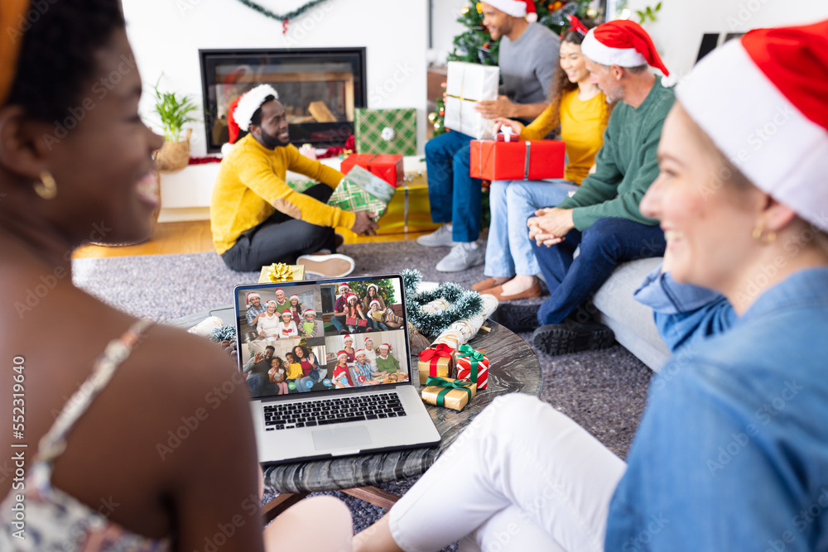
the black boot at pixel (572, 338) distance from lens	2.90 m.
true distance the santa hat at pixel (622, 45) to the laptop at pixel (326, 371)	1.50 m.
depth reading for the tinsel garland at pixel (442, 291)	2.45 m.
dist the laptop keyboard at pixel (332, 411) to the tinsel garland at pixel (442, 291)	0.60 m.
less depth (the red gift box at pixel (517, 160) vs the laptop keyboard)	The laptop keyboard.
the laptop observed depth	2.01 m.
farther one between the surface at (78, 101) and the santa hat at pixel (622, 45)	The santa hat at pixel (622, 45).
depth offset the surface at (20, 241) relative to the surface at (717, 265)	-0.21 m.
